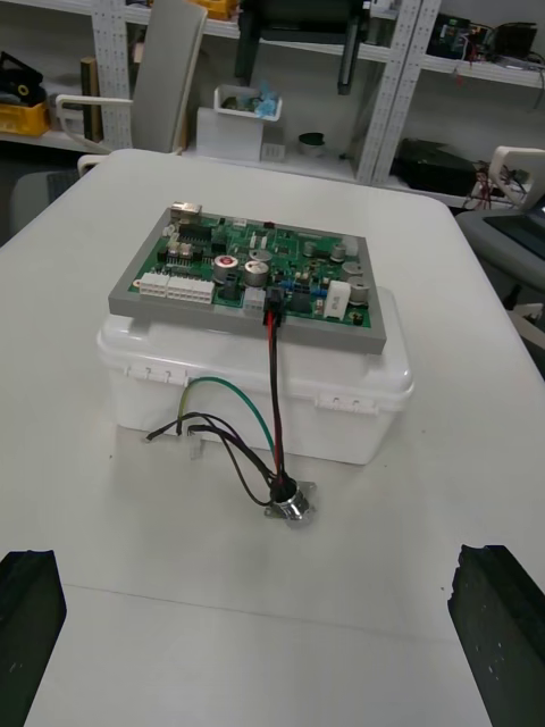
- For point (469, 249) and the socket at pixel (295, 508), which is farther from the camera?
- Point (469, 249) is the farther one.
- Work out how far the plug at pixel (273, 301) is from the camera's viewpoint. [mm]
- I'd estimate 307 mm.
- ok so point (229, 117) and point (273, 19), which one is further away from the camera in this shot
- I'd go with point (229, 117).
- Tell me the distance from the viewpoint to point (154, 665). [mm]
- The depth is 271 mm.
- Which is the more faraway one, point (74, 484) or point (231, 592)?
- The farther one is point (74, 484).
